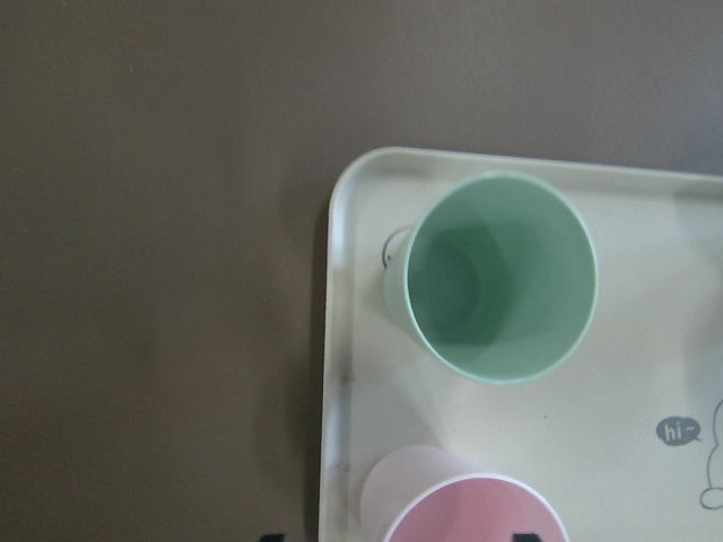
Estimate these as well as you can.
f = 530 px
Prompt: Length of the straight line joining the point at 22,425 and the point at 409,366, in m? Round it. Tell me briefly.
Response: Going straight from the point at 22,425 to the point at 409,366 covers 0.18 m.

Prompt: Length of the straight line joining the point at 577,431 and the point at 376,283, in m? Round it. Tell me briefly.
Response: Going straight from the point at 577,431 to the point at 376,283 covers 0.14 m.

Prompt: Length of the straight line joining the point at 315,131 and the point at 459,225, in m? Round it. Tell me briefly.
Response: Going straight from the point at 315,131 to the point at 459,225 covers 0.09 m.

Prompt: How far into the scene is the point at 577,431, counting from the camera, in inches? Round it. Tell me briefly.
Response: The estimated depth of the point at 577,431 from the camera is 11 in.

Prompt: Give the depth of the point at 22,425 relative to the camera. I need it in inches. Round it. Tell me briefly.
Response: The distance between the lens and the point at 22,425 is 9 in.

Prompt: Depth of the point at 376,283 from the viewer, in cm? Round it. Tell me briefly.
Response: The distance from the camera to the point at 376,283 is 27 cm.

